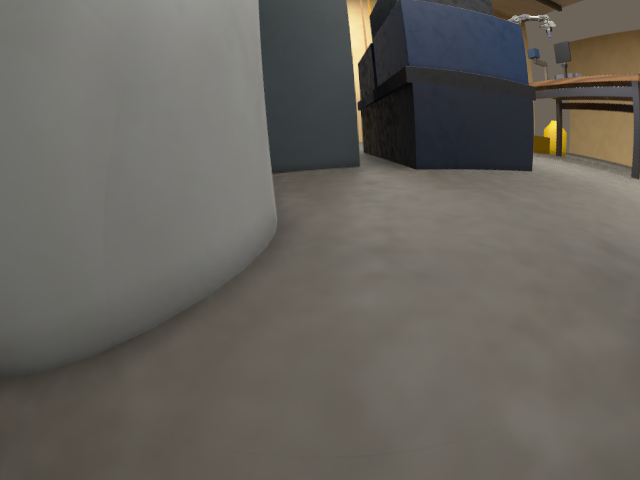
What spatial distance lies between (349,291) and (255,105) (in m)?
0.228

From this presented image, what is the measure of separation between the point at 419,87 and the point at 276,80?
51.2 centimetres

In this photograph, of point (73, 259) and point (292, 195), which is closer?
point (73, 259)

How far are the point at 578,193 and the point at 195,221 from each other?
2.852ft

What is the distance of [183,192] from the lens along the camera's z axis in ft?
0.627

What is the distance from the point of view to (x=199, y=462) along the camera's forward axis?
8.6 centimetres

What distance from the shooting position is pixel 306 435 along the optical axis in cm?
10.2

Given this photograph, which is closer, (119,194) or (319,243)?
(119,194)

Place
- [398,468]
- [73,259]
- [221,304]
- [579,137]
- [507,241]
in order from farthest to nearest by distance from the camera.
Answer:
[579,137] → [507,241] → [221,304] → [73,259] → [398,468]

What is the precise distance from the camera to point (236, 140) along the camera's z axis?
0.804 feet

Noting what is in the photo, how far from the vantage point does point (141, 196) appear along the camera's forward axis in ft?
0.532

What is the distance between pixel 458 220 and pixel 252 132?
0.297 meters

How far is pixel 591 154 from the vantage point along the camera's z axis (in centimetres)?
448.1

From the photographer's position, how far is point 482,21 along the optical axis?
68.4cm

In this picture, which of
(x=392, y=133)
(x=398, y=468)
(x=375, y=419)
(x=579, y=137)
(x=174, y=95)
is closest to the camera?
(x=398, y=468)

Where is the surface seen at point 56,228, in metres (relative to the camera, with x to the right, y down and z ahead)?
(-0.166, -0.007, 0.117)

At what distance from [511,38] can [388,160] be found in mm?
810

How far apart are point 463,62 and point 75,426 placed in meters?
1.195

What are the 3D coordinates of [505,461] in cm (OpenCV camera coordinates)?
(7.8, 9.3, 7.0)

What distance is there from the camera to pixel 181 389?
0.415 feet

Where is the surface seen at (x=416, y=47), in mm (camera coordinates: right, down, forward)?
(330, -657, 743)

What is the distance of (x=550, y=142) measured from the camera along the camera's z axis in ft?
8.752

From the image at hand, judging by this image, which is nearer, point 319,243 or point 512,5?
point 319,243
